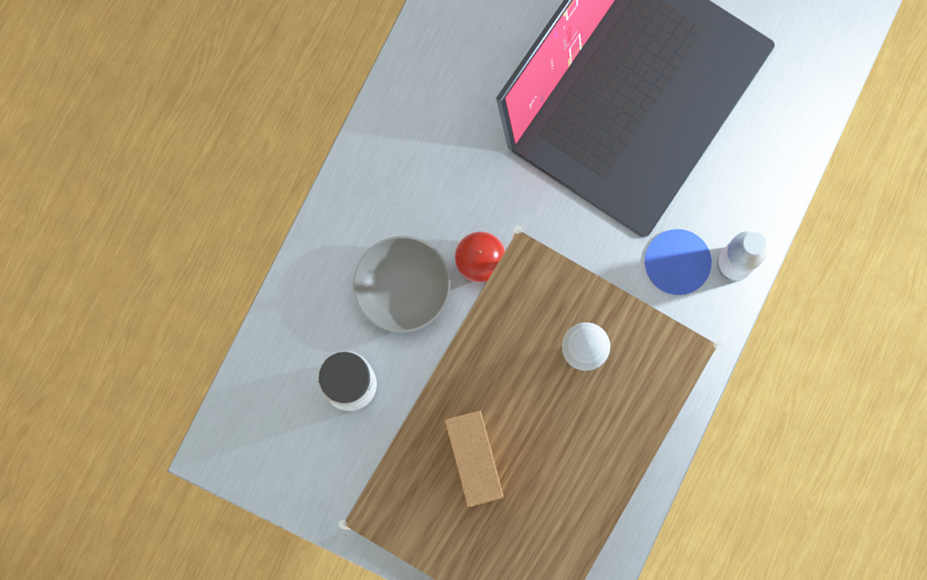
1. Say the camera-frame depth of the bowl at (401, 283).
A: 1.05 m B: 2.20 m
B
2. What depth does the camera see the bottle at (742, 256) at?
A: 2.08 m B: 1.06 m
A
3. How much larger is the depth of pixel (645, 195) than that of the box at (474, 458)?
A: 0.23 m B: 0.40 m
B
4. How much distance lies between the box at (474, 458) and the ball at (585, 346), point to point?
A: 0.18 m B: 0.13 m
A
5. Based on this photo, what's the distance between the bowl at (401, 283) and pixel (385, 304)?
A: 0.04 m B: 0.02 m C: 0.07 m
A
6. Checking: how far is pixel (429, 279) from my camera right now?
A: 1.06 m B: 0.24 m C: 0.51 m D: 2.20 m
D
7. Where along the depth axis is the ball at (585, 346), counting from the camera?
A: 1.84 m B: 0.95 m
A
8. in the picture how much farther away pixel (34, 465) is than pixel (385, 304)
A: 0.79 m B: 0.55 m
A
